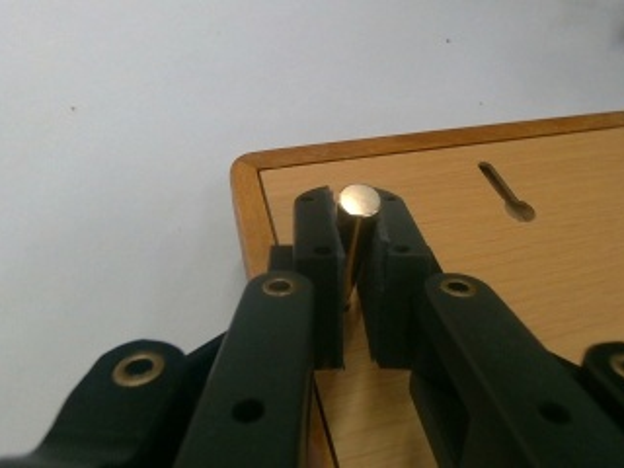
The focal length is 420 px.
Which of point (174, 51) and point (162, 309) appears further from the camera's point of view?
point (174, 51)

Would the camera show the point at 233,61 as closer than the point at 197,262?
No

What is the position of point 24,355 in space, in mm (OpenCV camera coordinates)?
(-97, 41, 141)

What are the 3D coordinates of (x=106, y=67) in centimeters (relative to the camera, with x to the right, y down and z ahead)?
(-11.2, -9.1, 22.9)

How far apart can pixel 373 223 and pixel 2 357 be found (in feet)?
0.437

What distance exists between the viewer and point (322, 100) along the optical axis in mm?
214

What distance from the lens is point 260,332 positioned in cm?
6.5

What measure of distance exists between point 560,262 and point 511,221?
0.067ft

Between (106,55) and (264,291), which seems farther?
(106,55)

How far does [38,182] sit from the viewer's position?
0.602 ft

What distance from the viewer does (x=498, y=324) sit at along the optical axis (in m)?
0.066

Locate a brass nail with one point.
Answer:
[357,203]

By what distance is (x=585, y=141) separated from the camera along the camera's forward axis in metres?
0.173

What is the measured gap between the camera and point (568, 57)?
242 millimetres

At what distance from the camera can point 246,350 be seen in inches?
2.41

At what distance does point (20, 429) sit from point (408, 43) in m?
0.251

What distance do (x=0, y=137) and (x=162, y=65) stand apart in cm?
8.6

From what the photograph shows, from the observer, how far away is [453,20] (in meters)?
0.259
